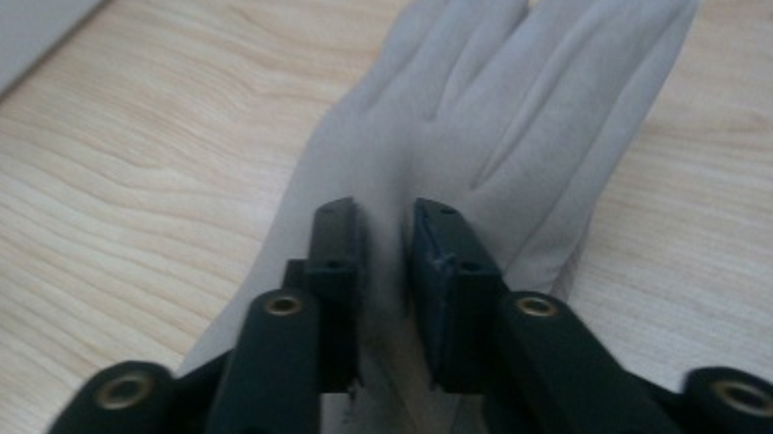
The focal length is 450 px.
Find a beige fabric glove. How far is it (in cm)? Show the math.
Position in the image: (486, 121)
Opposite edges: (322, 122), (571, 262)
Size in pixels = √((571 − 322)² + (262 − 122)²) = 286 px
Real size ≈ 7.0 cm
Depth = focal length × real size ÷ size in pixels = 450 × 7.0 ÷ 286 = 11.0 cm
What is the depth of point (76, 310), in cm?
14.9
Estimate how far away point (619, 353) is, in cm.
11.8
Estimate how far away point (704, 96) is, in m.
0.155
